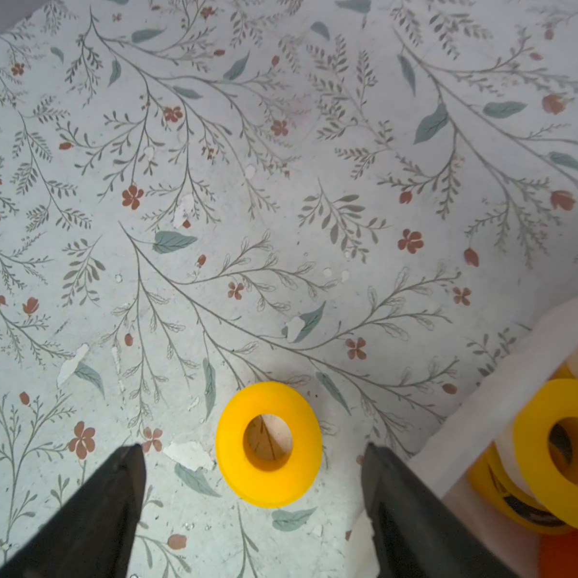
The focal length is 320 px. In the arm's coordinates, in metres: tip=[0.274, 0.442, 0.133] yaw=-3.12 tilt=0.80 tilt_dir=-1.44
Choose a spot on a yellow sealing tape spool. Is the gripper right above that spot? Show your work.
Yellow sealing tape spool: at (270, 482)
Spot straight below the gripper: (272, 434)
Error right in the picture ≈ 0.000 m
Error up in the picture ≈ -0.020 m
Picture right, in the arm's axes = (cos(yaw), sin(yaw)) = (cos(-3.12), sin(-3.12)) = (-1.000, -0.022)
Picture up, in the arm's axes = (-sin(yaw), cos(yaw)) = (0.022, -1.000)
Move = error right · picture right + error up · picture up = 0.000 · (-1.000, -0.022) + (-0.020) · (0.022, -1.000) = (0.000, 0.020) m
New position = tip + move = (0.274, 0.442) + (0.000, 0.020) = (0.274, 0.462) m
Length of the move = √(0.000² + 0.020²) = 0.02000 m
Lined up (within 0.02 m)? 0.02000 ≥ 0.02, so no
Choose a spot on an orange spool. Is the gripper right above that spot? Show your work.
Orange spool: at (569, 555)
Spot straight below the gripper: (272, 434)
Error right in the picture ≈ 0.144 m
Error up in the picture ≈ -0.046 m
Picture right, in the arm's axes = (cos(yaw), sin(yaw)) = (cos(-3.12), sin(-3.12)) = (-1.000, -0.022)
Picture up, in the arm's axes = (-sin(yaw), cos(yaw)) = (0.022, -1.000)
Move = error right · picture right + error up · picture up = 0.144 · (-1.000, -0.022) + (-0.046) · (0.022, -1.000) = (-0.145, 0.043) m
New position = tip + move = (0.274, 0.442) + (-0.145, 0.043) = (0.129, 0.485) m
Length of the move = √((-0.145)² + 0.043²) = 0.151 m
Lined up (within 0.02 m)? 0.151 ≥ 0.02, so no
